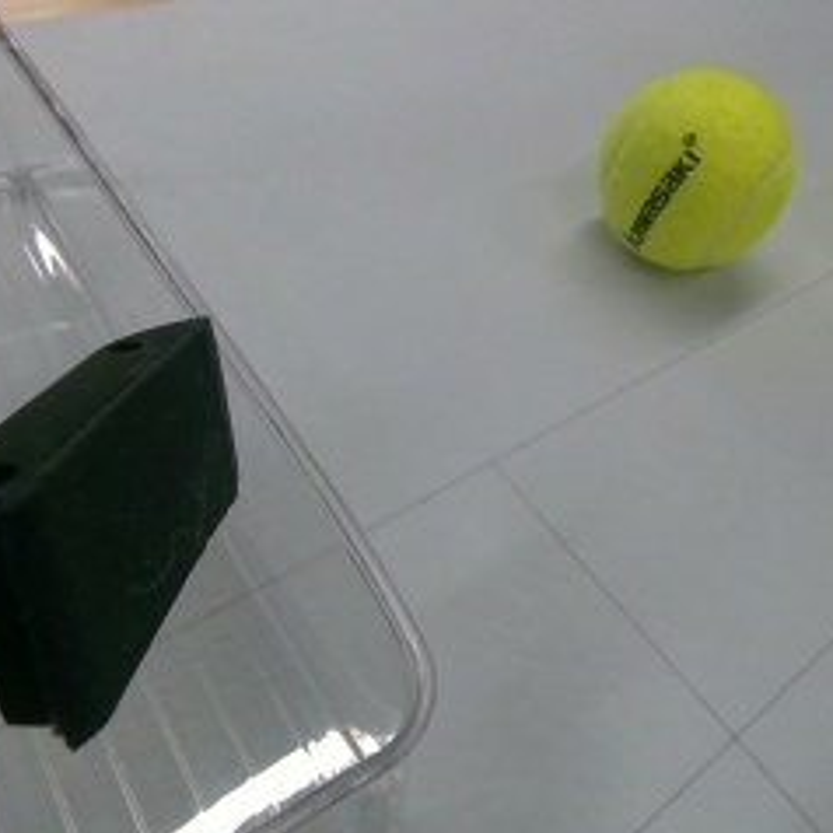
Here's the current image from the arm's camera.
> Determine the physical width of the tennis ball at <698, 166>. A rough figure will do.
approx. 6cm
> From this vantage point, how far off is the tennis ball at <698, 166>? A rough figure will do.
approx. 23cm
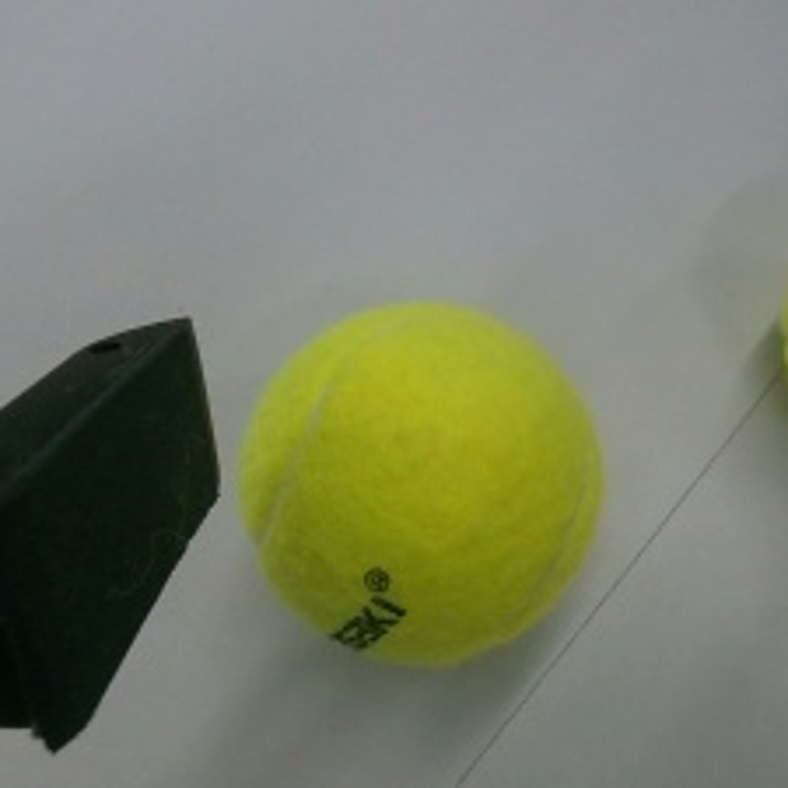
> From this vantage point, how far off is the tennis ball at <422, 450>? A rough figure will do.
approx. 11cm
